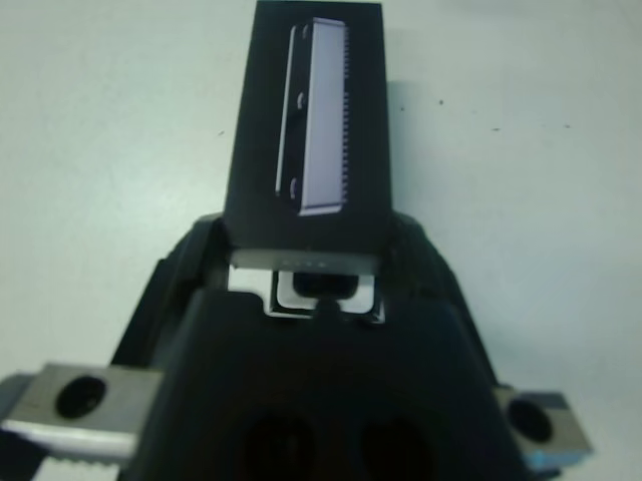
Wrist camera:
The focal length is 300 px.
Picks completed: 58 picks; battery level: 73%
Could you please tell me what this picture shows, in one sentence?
A black gripper is holding, or is closed around, a small dark box with a picture of a long silvery object printed on it, above a pale surface.
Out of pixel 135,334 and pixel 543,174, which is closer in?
Pixel 135,334.
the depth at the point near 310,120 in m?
0.103 metres.
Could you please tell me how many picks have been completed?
58 picks
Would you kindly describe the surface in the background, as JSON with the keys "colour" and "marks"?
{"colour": "off-white", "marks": "a few small dark specks"}
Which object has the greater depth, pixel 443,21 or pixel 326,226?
Pixel 443,21.
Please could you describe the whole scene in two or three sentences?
The view looks down past a dark gripper with metal parts on both sides, which appear blurry up close. Between its fingers is a black box printed with an image of a long, light-coloured item with a toothed edge. Behind it is a plain, pale surface with a few dark specks.
